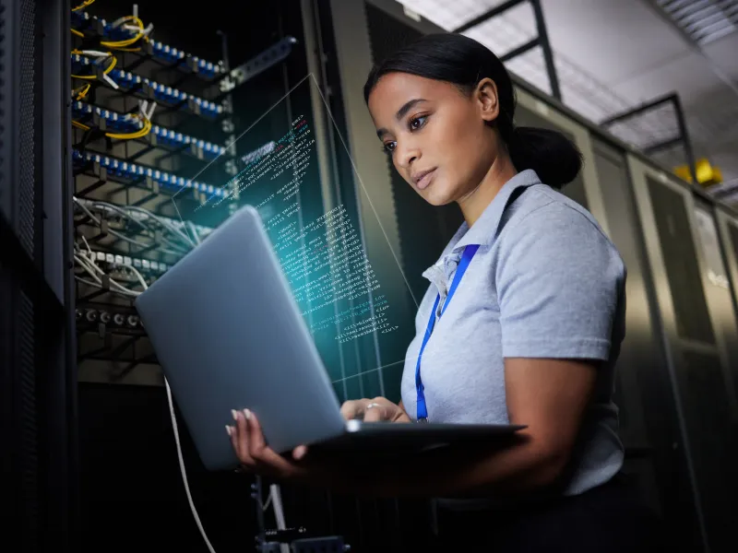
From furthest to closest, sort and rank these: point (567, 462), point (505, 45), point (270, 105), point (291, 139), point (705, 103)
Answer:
point (705, 103)
point (505, 45)
point (270, 105)
point (291, 139)
point (567, 462)

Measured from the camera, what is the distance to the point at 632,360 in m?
2.52

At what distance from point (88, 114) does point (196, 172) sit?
330 mm

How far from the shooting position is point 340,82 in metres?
1.69

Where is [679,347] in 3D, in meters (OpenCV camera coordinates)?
(1.31, 0.30, 2.87)

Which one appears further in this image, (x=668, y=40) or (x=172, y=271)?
(x=668, y=40)

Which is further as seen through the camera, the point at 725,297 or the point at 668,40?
the point at 668,40

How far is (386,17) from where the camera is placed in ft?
6.20

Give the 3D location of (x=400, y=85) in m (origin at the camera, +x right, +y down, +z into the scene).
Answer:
(0.06, -0.33, 1.18)

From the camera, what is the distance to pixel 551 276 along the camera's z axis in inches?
34.4

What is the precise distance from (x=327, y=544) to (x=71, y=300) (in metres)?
0.69

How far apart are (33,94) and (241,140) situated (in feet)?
1.95

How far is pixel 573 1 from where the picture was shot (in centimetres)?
408

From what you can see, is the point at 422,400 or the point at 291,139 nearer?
the point at 422,400

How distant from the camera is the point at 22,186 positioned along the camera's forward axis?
1017mm

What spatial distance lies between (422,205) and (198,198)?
560 millimetres

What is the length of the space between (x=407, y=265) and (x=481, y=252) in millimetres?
667

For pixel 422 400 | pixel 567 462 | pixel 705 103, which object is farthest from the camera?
pixel 705 103

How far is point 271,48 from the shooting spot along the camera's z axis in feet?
5.97

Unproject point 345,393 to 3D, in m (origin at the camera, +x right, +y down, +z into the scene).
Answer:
(-0.05, 0.23, 1.37)

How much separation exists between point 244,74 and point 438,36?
890 millimetres

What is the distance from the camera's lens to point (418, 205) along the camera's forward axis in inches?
68.3

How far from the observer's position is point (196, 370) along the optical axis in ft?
3.13
